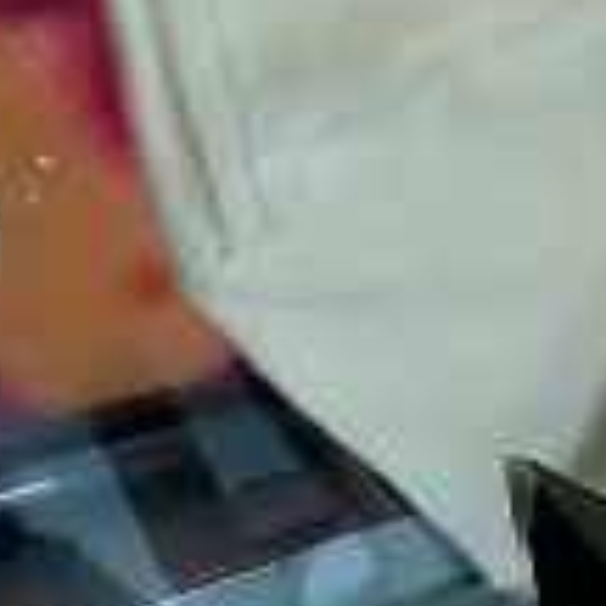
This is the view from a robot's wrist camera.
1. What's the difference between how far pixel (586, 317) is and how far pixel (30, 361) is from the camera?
11.7cm
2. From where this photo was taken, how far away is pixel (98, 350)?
29.2cm
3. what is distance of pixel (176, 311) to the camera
29.8cm
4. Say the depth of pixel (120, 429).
31.7cm
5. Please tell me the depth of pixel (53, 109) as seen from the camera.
23.6cm
